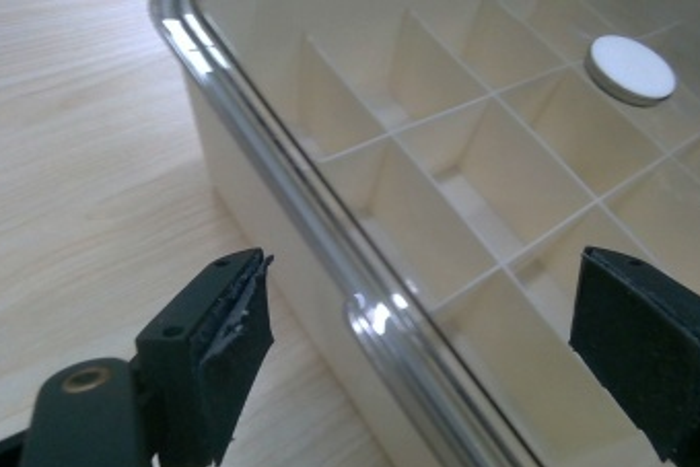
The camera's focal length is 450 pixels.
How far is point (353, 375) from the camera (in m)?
0.14
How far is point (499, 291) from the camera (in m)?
0.15
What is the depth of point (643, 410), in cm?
7.7
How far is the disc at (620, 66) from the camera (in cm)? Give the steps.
Real size ~ 3.5 cm
Edge pixels: (589, 51), (672, 92)
Size in pixels = sqrt((672 - 589)**2 + (92 - 51)**2) = 93 px
Distance from the camera = focal length * real size / size in pixels = 450 * 3.5 / 93 = 16.9 cm
